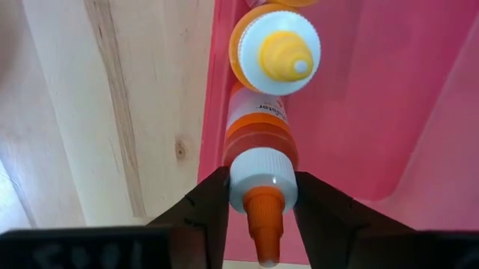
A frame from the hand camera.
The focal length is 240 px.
> Is the orange-red cap at (263,200) less than 1 cm away from the gripper tips or not?
No.
